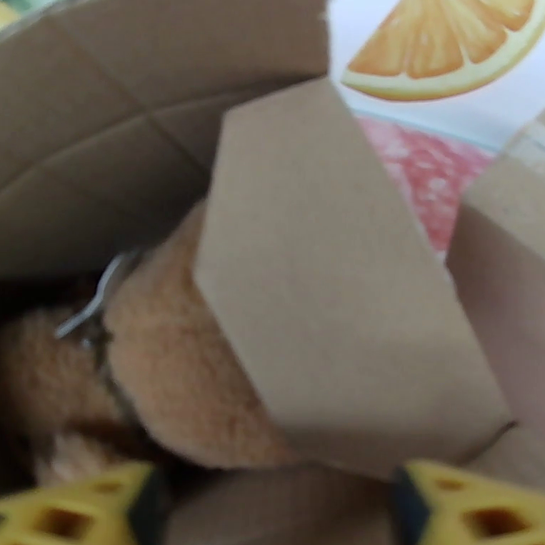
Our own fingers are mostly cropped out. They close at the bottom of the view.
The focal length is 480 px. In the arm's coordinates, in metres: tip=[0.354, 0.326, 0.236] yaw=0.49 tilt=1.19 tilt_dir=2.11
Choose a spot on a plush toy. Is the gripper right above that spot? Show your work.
Plush toy: at (151, 385)
Spot straight below the gripper: (305, 527)
Error right in the image ≈ -0.054 m
Error up in the image ≈ 0.050 m
Image right, in the arm's axes = (cos(yaw), sin(yaw)) = (cos(0.49), sin(0.49)) = (0.882, 0.471)
Image up, in the arm's axes = (-sin(yaw), cos(yaw)) = (-0.471, 0.882)
Move = error right × image right + error up × image up = -0.054 × (0.882, 0.471) + 0.050 × (-0.471, 0.882) = (-0.071, 0.019) m
Goal = tip + move = (0.354, 0.326) + (-0.071, 0.019) = (0.283, 0.345) m
Distance to move = √((-0.071)² + 0.019²) = 0.073 m
Lined up (within 0.02 m)? 0.073 ≥ 0.02, so no
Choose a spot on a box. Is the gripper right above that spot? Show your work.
Box: at (68, 141)
Spot straight below the gripper: (305, 527)
Error right in the image ≈ -0.064 m
Error up in the image ≈ 0.091 m
Image right, in the arm's axes = (cos(yaw), sin(yaw)) = (cos(0.49), sin(0.49)) = (0.882, 0.471)
Image up, in the arm's axes = (-sin(yaw), cos(yaw)) = (-0.471, 0.882)
Move = error right × image right + error up × image up = -0.064 × (0.882, 0.471) + 0.091 × (-0.471, 0.882) = (-0.099, 0.050) m
Goal = tip + move = (0.354, 0.326) + (-0.099, 0.050) = (0.255, 0.376) m
Distance to move = √((-0.099)² + 0.050²) = 0.111 m
Lined up (within 0.02 m)? 0.111 ≥ 0.02, so no
